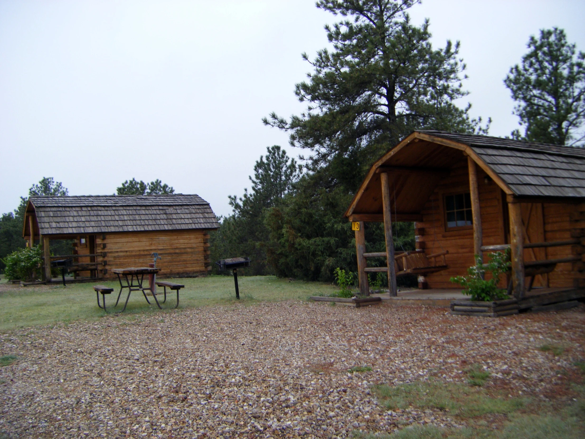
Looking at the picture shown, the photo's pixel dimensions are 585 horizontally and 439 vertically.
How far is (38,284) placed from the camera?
19.8m

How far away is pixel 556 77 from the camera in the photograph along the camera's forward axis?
25.7m

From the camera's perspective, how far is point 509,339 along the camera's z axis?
6711 mm

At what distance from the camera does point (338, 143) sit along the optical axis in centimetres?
1998

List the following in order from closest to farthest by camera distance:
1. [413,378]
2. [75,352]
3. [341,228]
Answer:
[413,378]
[75,352]
[341,228]

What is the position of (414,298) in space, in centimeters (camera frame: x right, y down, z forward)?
(267, 171, 1070)

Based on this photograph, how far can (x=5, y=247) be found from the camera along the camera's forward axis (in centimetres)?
4088

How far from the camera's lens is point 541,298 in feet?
29.4

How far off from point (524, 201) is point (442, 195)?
397cm

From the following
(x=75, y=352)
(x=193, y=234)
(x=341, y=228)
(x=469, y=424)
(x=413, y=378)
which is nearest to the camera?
(x=469, y=424)

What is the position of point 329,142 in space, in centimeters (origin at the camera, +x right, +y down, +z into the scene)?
(157, -328, 2084)

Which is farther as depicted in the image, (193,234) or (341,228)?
(193,234)

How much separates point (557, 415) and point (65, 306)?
465 inches

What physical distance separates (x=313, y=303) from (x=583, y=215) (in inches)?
243

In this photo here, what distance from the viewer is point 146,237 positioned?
21797mm

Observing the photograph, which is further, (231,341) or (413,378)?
(231,341)

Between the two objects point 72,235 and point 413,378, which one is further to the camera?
point 72,235

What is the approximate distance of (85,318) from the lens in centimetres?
1036

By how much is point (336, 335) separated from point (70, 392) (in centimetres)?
405

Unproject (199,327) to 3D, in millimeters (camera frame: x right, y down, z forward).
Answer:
(-1725, 2015, 9133)

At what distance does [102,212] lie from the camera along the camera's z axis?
22.0 meters

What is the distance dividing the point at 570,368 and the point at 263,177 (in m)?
30.3

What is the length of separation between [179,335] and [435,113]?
46.7 ft
